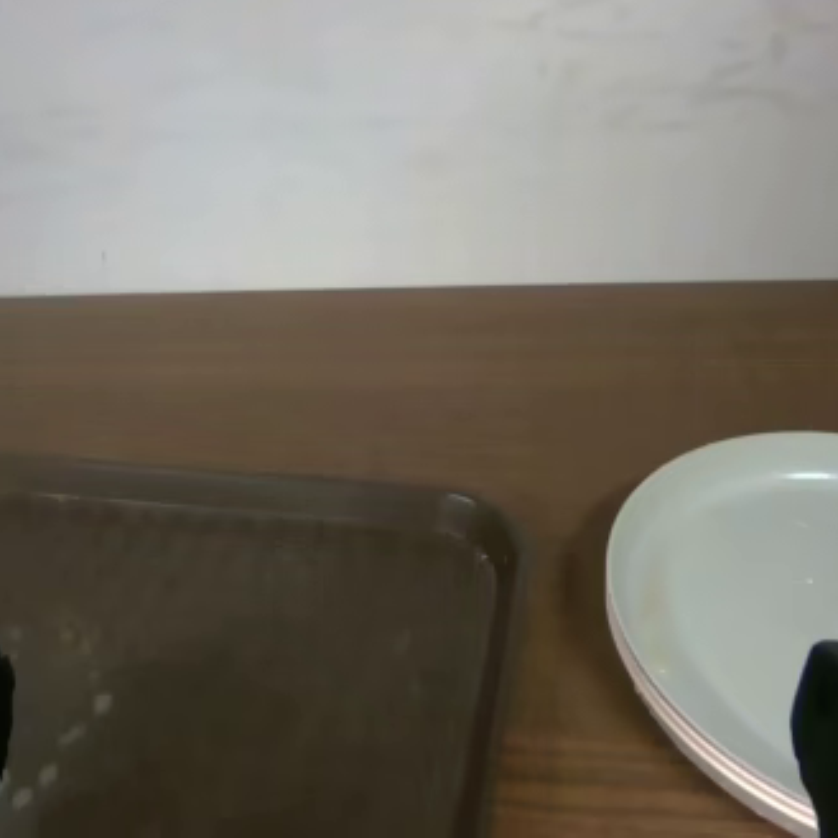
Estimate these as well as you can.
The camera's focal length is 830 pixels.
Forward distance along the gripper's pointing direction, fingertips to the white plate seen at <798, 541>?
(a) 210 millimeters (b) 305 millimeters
(a)
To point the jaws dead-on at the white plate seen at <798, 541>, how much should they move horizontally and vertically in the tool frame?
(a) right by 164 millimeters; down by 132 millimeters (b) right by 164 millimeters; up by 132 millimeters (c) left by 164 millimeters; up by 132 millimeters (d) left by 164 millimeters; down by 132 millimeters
(a)
